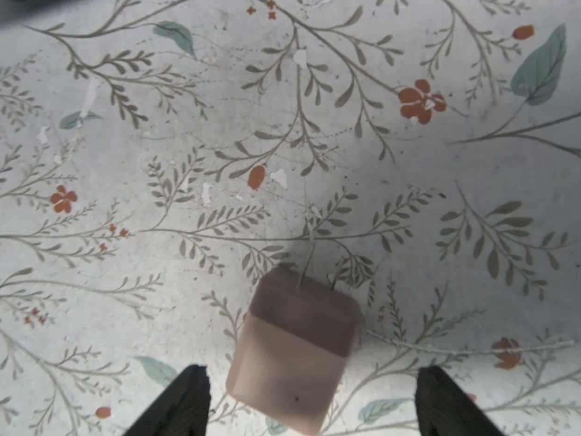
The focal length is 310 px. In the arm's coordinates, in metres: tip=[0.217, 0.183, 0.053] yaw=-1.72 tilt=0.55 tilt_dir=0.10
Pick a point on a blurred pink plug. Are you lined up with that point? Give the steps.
Blurred pink plug: at (293, 350)
Where the gripper would land: (327, 358)
Gap right in the image ~ -0.011 m
Gap up in the image ~ 0.002 m
Image right, in the arm's axes = (cos(yaw), sin(yaw)) = (cos(-1.72), sin(-1.72)) = (-0.149, -0.989)
Image up, in the arm's axes = (-sin(yaw), cos(yaw)) = (0.989, -0.149)
Move = gap right * image right + gap up * image up = -0.011 * (-0.149, -0.989) + 0.002 * (0.989, -0.149) = (0.004, 0.011) m
Goal = tip + move = (0.217, 0.183) + (0.004, 0.011) = (0.221, 0.194) m
Distance to move = sqrt(0.004**2 + 0.011**2) = 0.012 m
Lined up (within 0.02 m)? 0.012 < 0.02, so yes
